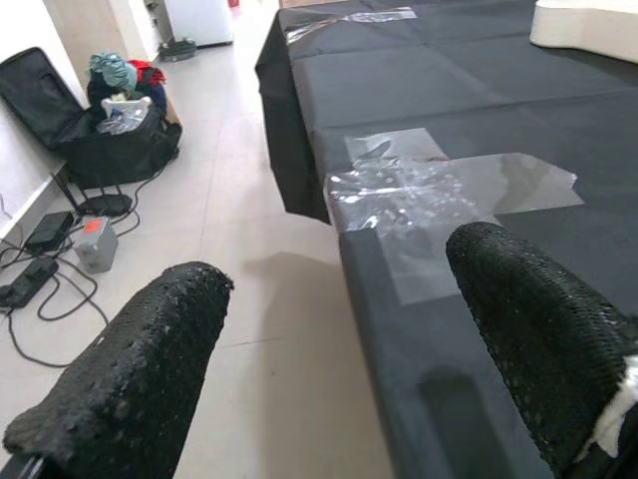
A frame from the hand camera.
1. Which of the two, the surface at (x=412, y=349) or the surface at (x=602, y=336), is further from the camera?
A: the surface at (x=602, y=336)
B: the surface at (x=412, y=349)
B
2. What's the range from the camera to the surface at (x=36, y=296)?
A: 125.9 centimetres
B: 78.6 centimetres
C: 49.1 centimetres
A
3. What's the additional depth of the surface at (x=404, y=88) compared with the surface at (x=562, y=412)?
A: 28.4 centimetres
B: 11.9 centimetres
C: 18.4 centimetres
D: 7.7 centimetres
A
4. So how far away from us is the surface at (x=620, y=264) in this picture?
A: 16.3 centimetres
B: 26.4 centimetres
A
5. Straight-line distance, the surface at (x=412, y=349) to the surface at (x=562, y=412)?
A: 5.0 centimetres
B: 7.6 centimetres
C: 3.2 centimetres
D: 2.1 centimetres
B
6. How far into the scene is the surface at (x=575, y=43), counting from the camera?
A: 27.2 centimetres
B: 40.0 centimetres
B
